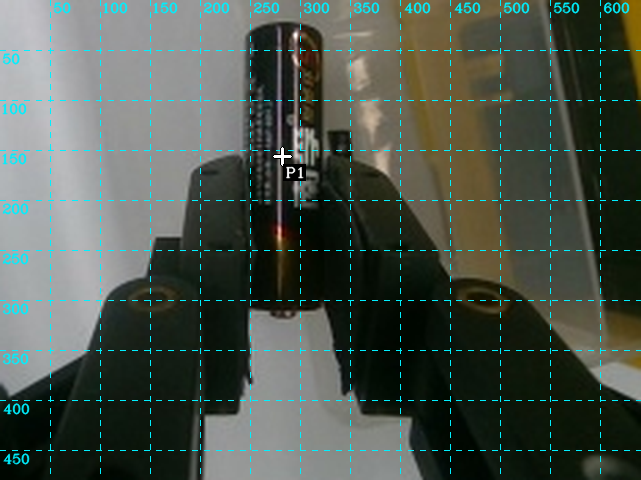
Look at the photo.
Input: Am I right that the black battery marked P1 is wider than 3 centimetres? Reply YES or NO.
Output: NO
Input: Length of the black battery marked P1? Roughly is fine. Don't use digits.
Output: five centimetres
